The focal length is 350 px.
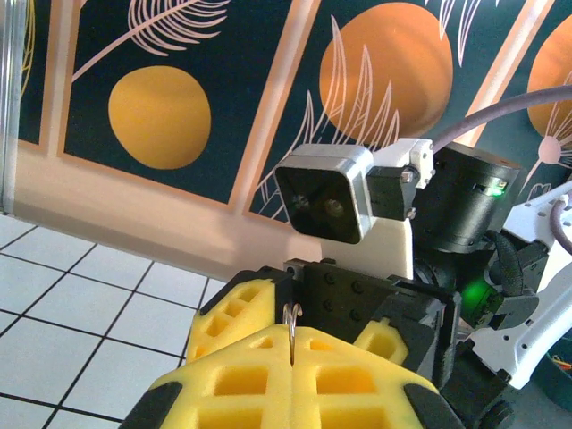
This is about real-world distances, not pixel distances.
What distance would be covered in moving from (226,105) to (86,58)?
23.9cm

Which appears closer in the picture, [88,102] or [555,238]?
[555,238]

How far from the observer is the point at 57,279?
501 mm

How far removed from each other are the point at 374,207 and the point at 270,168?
0.51 metres

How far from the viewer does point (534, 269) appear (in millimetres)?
270

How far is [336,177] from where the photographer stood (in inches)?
5.89

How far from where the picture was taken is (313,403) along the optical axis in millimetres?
59

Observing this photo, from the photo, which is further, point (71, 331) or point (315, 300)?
point (71, 331)

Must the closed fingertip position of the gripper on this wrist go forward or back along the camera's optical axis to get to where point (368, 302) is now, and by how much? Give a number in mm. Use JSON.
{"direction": "forward", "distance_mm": 76}

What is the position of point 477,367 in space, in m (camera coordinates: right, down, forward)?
(0.224, 0.175, 0.406)

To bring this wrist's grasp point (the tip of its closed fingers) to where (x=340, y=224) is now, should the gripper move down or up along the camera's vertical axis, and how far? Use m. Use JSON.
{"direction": "up", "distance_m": 0.030}

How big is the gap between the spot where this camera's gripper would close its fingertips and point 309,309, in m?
0.10

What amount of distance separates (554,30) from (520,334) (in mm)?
505

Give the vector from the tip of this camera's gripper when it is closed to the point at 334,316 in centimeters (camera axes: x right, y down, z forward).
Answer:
(2.5, 1.8, 9.0)

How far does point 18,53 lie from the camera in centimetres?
56.3

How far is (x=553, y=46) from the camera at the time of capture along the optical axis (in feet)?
1.92

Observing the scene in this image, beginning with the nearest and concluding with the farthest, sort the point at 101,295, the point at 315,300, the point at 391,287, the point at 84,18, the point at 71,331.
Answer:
1. the point at 391,287
2. the point at 315,300
3. the point at 71,331
4. the point at 101,295
5. the point at 84,18

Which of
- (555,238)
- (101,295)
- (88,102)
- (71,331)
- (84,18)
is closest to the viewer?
(555,238)

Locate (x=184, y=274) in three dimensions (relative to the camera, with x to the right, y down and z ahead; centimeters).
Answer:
(-17.4, 10.2, 61.6)

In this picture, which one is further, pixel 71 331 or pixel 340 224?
pixel 71 331

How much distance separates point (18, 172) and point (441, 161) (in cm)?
72.7

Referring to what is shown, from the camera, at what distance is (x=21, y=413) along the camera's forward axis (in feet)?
1.09

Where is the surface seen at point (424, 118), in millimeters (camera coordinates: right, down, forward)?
(250, -174, 625)

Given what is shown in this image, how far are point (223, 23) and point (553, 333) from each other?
0.61 meters

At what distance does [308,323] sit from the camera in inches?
7.71

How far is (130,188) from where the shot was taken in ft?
2.17

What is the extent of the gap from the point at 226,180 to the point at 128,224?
0.703ft
